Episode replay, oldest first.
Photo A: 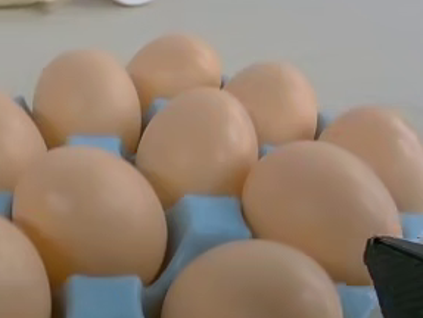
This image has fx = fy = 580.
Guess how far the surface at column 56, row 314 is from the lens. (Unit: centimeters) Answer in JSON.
{"value_cm": 13.5}
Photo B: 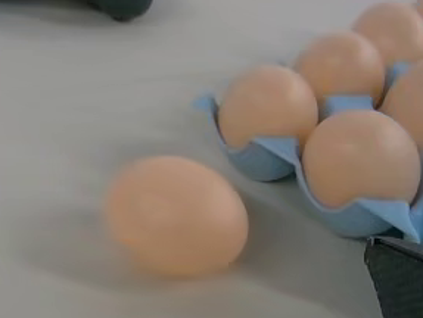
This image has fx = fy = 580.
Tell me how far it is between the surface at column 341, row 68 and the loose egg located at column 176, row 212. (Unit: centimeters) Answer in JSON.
{"value_cm": 10.8}
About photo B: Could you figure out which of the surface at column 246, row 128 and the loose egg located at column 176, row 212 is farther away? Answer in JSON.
{"value": "surface at column 246, row 128"}
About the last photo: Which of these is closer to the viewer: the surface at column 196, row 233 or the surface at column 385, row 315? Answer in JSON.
{"value": "surface at column 385, row 315"}
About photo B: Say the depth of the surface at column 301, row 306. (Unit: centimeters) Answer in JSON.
{"value_cm": 19.3}
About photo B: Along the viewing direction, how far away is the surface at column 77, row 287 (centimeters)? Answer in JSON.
{"value_cm": 18.3}
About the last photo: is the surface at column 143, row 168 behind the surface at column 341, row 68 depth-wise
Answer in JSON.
{"value": false}
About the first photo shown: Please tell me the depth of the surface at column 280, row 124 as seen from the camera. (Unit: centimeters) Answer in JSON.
{"value_cm": 22.5}
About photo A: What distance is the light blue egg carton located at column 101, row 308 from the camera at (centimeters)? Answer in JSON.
{"value_cm": 13.1}
